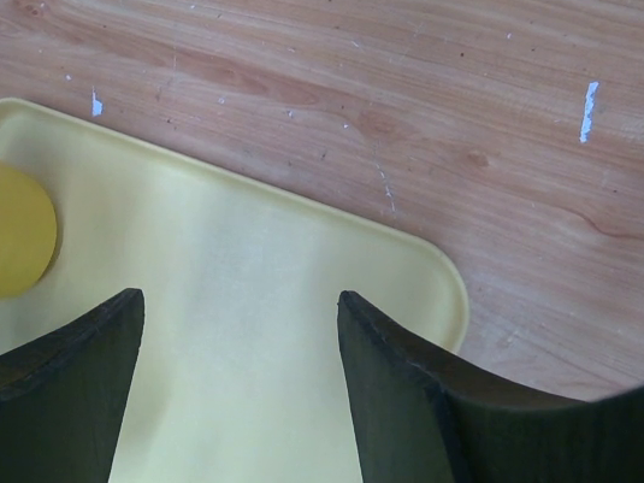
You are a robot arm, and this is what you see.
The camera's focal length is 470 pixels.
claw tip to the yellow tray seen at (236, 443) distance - 134 millimeters
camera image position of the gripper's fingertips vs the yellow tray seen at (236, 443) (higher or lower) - higher
